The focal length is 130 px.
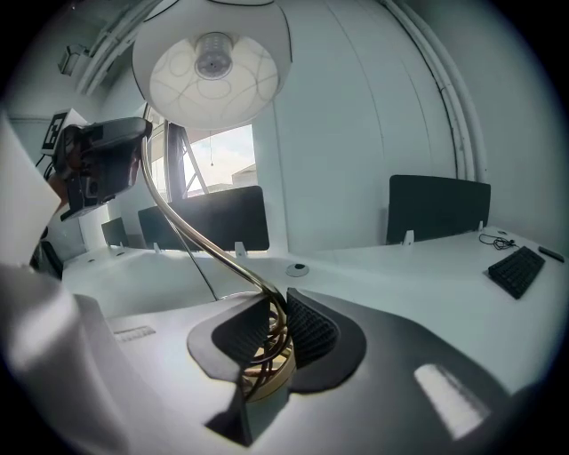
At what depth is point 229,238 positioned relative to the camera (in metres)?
0.50

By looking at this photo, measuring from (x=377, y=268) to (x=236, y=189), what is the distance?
0.52 m

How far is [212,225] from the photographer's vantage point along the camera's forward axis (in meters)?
0.50

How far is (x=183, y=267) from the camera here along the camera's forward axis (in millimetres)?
432

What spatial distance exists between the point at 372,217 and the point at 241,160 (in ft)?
2.62

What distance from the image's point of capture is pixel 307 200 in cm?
52.3

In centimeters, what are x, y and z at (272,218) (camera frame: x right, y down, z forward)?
(-5.0, -3.3, 53.7)

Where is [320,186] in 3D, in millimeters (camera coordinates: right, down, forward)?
(140, -158, 507)

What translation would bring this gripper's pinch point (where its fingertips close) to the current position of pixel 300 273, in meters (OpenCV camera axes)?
(0.052, 0.079, 0.257)

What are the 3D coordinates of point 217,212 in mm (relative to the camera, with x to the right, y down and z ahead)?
(-260, -52, 485)

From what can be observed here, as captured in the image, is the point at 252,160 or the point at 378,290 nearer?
the point at 378,290

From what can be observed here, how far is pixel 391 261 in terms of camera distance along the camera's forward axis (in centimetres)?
34.6

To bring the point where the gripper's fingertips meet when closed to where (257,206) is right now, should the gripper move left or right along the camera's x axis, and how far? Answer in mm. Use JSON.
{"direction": "left", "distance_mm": 89}

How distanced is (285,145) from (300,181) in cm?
15.6

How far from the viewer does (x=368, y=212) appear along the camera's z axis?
516mm

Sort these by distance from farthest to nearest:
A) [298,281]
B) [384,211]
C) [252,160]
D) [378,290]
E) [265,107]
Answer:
[252,160] > [384,211] > [265,107] > [298,281] > [378,290]

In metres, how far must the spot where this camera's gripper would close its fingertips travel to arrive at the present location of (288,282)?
0.24

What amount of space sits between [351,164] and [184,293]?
710mm

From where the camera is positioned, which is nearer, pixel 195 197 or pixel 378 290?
pixel 378 290

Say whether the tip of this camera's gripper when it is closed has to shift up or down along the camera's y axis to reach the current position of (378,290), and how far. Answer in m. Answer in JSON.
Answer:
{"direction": "down", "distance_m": 0.089}

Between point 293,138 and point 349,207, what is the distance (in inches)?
14.09

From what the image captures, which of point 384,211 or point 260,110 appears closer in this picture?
point 260,110

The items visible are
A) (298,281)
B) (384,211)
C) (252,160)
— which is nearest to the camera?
(298,281)

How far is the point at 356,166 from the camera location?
1.573 feet

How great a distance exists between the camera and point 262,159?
0.49 m

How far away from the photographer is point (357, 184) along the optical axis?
19.47 inches

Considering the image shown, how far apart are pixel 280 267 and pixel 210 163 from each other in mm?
836
